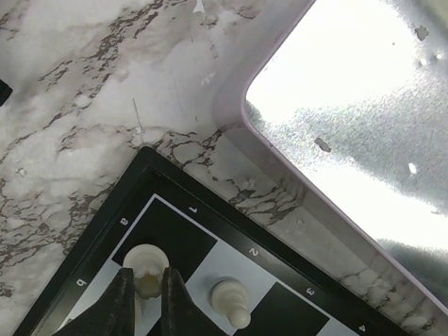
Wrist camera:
distance the cream-white pawn near (228, 294) to the board near (161, 210): 1.7 inches
the cream-white pawn near (228, 294) major axis length: 0.8 inches
the cream-white pawn near (228, 294)_width: 0.6 inches
the cream-white pawn near (228, 294) depth (from camera): 6.7 inches
depth of the board near (161, 210): 6.5 inches
